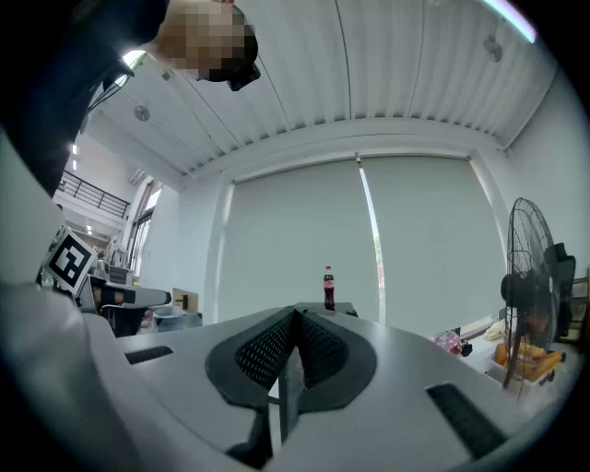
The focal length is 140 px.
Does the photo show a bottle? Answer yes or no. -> yes
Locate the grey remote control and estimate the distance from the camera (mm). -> No grey remote control in view, so I can't say.
